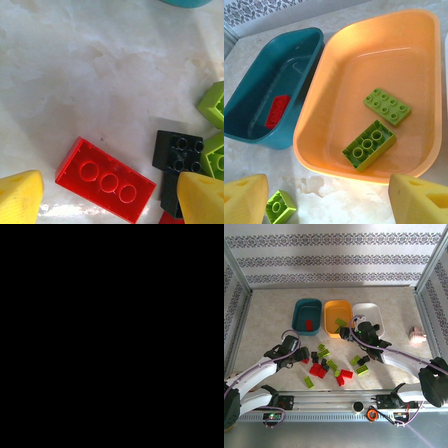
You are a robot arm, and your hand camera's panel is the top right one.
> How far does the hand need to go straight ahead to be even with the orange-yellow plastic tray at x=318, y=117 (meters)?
0.176 meters.
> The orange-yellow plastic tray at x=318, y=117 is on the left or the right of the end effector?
Left.
